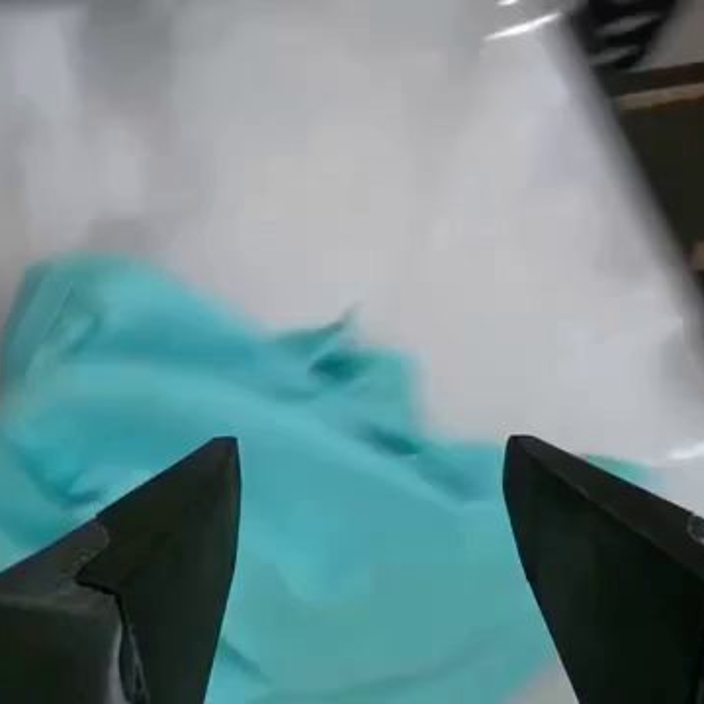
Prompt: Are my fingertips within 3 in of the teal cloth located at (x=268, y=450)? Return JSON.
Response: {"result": false}

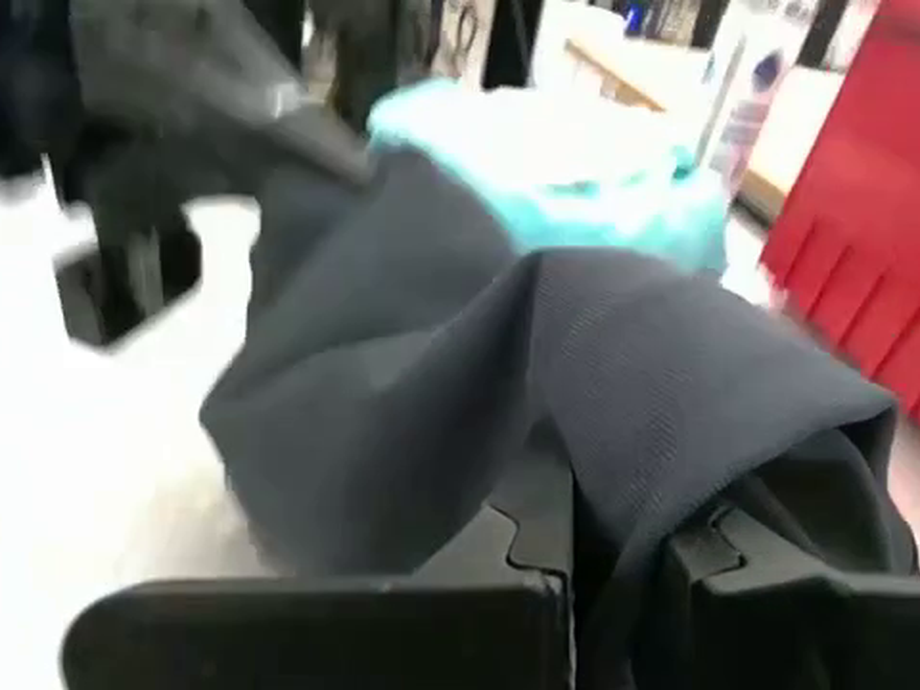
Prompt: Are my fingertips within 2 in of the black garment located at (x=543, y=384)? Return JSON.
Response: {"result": true}

